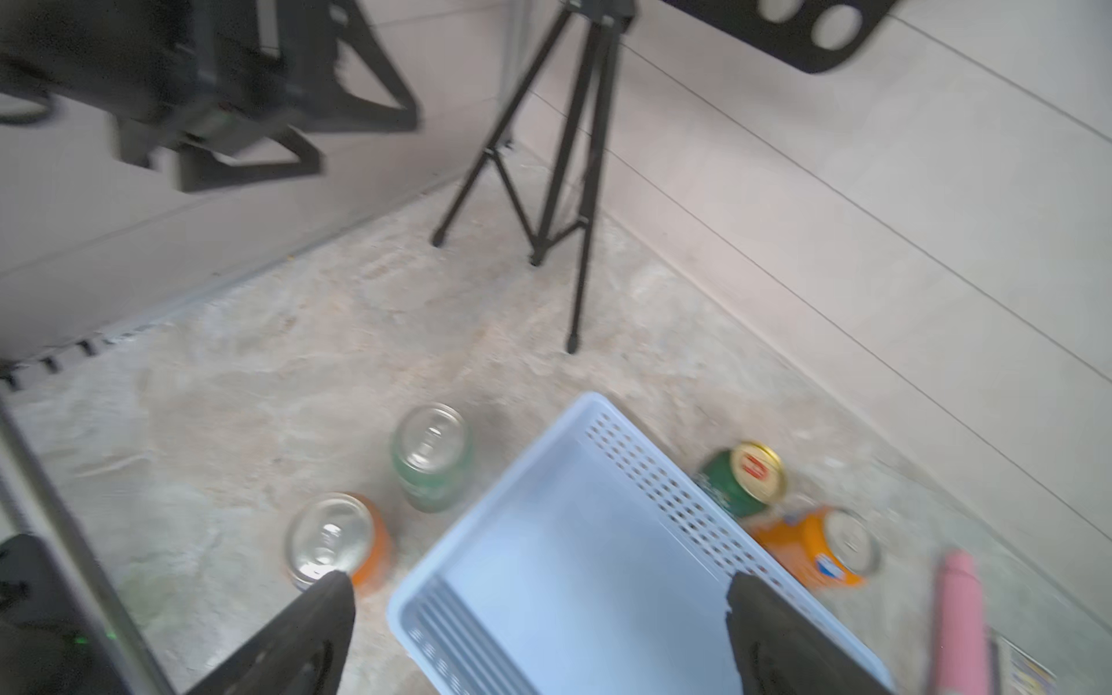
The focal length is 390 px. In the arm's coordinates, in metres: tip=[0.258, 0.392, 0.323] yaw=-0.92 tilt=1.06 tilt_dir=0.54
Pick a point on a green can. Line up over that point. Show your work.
Green can: pixel (430, 445)
Going straight down, the gripper lands at: (478, 628)
Gap right in the picture ≈ -0.053 m
Gap up in the picture ≈ 0.109 m
Picture right, in the arm's axes = (cos(yaw), sin(yaw)) = (cos(-0.92), sin(-0.92)) = (0.606, -0.796)
Picture up, in the arm's axes = (-sin(yaw), cos(yaw)) = (0.796, 0.606)
Move = gap right × picture right + gap up × picture up = -0.053 × (0.606, -0.796) + 0.109 × (0.796, 0.606) = (0.055, 0.108) m
New position = tip + move = (0.258, 0.392) + (0.055, 0.108) = (0.313, 0.500) m
Length of the move = √(0.055² + 0.108²) = 0.121 m
Lined up before moving (within 0.02 m)? 0.121 ≥ 0.02, so no
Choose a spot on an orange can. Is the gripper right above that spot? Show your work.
Orange can: pixel (820, 541)
Going straight down, the gripper lands at: (478, 628)
Gap right in the picture ≈ 0.282 m
Gap up in the picture ≈ 0.059 m
Picture right, in the arm's axes = (cos(yaw), sin(yaw)) = (cos(-0.92), sin(-0.92)) = (0.606, -0.796)
Picture up, in the arm's axes = (-sin(yaw), cos(yaw)) = (0.796, 0.606)
Move = gap right × picture right + gap up × picture up = 0.282 × (0.606, -0.796) + 0.059 × (0.796, 0.606) = (0.218, -0.189) m
New position = tip + move = (0.258, 0.392) + (0.218, -0.189) = (0.476, 0.203) m
Length of the move = √(0.218² + (-0.189)²) = 0.289 m
Lined up (within 0.02 m)? 0.289 ≥ 0.02, so no
